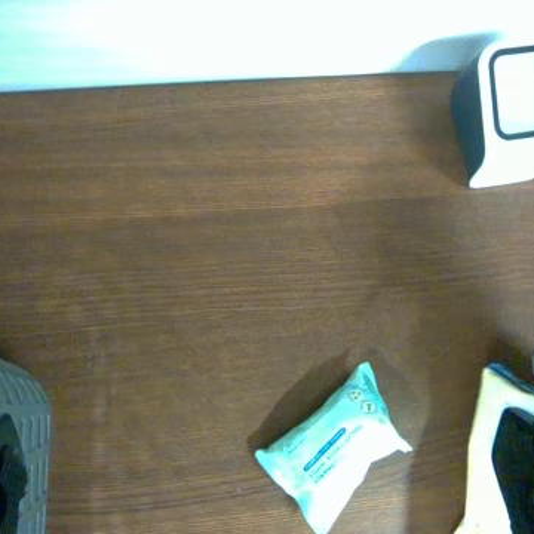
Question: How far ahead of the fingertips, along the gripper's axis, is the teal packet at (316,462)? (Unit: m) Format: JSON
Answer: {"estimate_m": 0.229}

